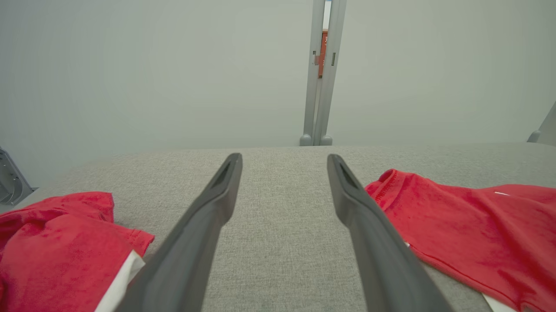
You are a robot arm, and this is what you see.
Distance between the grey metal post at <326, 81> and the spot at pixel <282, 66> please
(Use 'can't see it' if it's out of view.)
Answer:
about 14.0 cm
